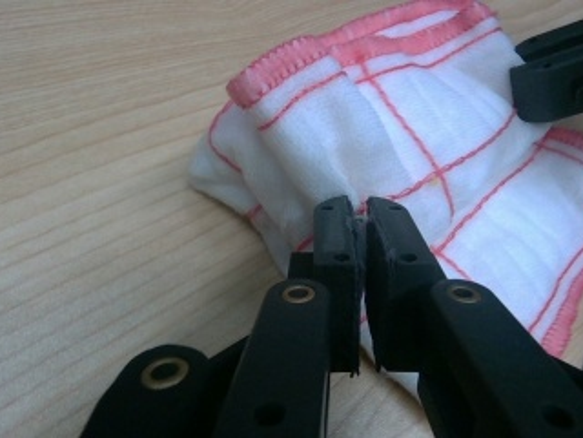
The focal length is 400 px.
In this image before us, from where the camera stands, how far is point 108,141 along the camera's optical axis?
13.2cm

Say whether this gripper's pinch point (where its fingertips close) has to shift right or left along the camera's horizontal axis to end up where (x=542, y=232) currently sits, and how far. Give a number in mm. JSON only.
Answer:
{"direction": "right", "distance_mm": 69}

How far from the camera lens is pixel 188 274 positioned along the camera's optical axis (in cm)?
11.3

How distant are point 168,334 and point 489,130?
113 mm

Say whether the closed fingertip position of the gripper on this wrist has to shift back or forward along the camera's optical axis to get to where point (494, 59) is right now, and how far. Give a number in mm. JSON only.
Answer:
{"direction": "forward", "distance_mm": 23}

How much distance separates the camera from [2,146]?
123 mm

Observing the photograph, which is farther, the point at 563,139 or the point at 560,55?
the point at 563,139

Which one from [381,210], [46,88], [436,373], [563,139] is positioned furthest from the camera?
[563,139]

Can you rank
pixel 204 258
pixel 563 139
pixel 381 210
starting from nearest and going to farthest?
pixel 381 210, pixel 204 258, pixel 563 139

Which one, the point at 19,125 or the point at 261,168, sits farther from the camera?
the point at 19,125

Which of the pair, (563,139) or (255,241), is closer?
(255,241)

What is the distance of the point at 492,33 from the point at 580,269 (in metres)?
0.092

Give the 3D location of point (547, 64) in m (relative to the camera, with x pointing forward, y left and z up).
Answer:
(0.131, -0.090, 0.054)

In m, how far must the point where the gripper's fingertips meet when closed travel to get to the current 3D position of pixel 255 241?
0.031

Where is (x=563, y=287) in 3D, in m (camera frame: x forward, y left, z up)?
(0.122, -0.089, -0.022)

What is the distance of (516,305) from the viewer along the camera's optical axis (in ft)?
0.360

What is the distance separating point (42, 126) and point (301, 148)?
9.0 centimetres

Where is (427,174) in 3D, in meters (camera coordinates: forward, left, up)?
(0.103, -0.036, 0.012)

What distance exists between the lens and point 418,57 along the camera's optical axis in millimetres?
123

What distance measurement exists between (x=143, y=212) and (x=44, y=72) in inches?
2.63

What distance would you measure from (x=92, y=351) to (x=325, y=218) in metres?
0.066

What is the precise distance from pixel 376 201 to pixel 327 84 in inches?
1.18

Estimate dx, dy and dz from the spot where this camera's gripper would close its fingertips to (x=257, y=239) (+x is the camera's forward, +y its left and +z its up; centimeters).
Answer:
(1.2, 2.9, 0.0)

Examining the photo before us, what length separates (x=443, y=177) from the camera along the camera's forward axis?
107mm

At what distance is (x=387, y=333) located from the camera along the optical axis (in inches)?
2.91

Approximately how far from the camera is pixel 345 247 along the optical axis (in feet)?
0.260

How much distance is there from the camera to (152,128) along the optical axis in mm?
137
